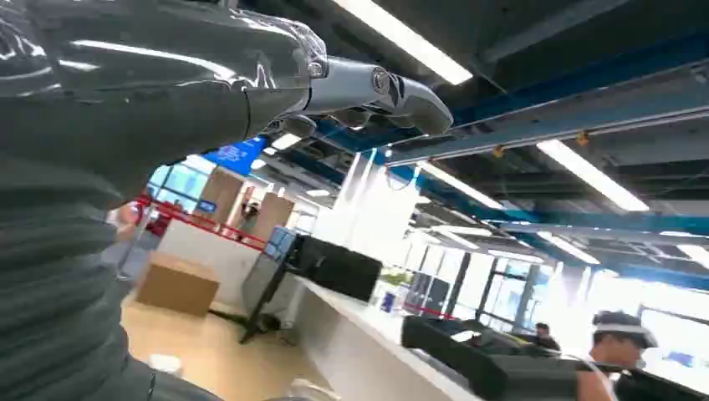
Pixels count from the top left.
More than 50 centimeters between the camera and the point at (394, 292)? yes
